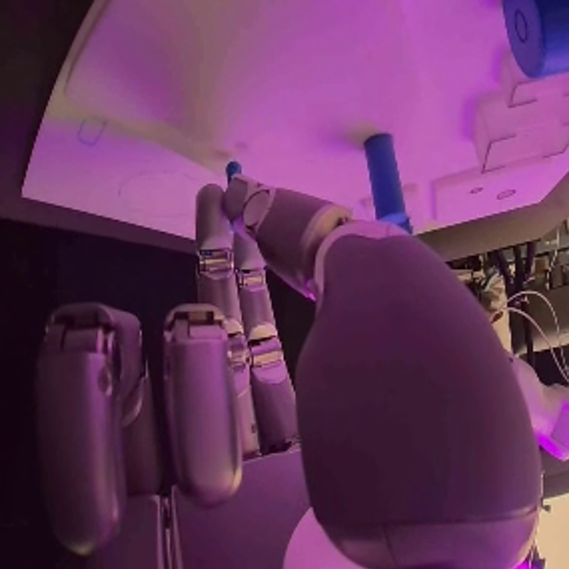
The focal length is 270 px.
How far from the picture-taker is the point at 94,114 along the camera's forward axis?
0.097 meters

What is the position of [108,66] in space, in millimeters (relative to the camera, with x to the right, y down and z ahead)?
(-67, -65, 78)

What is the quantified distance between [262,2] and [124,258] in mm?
269

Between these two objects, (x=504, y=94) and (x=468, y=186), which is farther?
(x=468, y=186)

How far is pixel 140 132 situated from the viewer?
11.7 cm

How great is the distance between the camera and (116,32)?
67 millimetres

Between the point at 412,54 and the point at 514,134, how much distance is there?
0.080 metres

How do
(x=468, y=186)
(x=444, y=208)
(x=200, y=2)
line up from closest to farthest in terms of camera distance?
(x=200, y=2), (x=468, y=186), (x=444, y=208)

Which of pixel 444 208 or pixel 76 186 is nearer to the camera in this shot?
pixel 76 186

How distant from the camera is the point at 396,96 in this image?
117 mm

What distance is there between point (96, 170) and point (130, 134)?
4.1 cm

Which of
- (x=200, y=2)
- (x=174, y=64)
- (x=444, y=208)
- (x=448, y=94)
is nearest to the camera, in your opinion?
(x=200, y=2)

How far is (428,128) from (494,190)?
0.449 ft

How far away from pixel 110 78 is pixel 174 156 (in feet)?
0.194

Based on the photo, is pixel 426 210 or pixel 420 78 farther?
pixel 426 210

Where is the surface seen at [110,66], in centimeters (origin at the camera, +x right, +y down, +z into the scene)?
(-6.7, -6.5, 7.8)

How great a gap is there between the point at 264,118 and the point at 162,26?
6.3 cm

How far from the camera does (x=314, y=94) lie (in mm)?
114

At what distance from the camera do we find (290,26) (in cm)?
8.1

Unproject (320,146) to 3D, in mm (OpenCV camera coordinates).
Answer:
(21, -67, 153)

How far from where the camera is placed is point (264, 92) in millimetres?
110

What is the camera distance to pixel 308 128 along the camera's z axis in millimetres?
137

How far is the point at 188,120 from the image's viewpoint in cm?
11.7
